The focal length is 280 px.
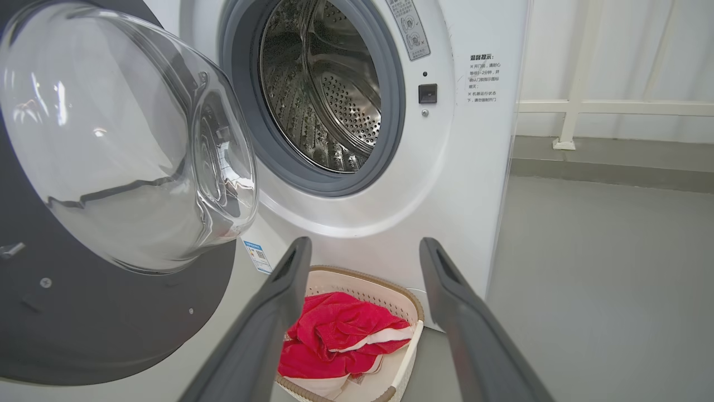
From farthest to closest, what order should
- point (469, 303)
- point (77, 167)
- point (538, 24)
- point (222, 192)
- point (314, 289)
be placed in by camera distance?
point (538, 24) > point (314, 289) > point (222, 192) > point (77, 167) > point (469, 303)

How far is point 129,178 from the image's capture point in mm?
243

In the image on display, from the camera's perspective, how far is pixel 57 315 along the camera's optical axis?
19.3 cm

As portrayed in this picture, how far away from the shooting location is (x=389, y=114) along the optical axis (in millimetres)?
367

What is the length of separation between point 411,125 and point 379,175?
3.82 inches

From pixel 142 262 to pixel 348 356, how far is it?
14.52 inches

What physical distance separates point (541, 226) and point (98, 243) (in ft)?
3.241

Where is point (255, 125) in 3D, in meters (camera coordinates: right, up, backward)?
(-0.192, 0.188, -0.529)

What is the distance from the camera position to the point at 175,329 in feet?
1.005

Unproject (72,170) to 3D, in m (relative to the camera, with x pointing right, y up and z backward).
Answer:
(-0.221, 0.041, -0.206)

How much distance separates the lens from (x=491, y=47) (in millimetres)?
265

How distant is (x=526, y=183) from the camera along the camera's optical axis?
106.7 cm

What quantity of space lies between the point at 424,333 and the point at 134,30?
0.639 m

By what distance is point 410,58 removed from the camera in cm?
32.3

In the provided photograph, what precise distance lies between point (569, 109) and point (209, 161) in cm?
121.7

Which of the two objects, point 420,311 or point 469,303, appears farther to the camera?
point 420,311

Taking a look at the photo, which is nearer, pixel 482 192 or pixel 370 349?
pixel 482 192

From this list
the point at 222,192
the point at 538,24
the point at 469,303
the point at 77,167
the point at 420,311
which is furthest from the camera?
the point at 538,24

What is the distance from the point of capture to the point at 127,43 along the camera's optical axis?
246 millimetres

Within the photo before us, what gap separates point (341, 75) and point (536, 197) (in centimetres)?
78.9

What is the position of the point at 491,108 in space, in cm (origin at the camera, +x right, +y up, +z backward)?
(14.9, 12.5, -29.5)

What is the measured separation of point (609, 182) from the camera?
3.085ft
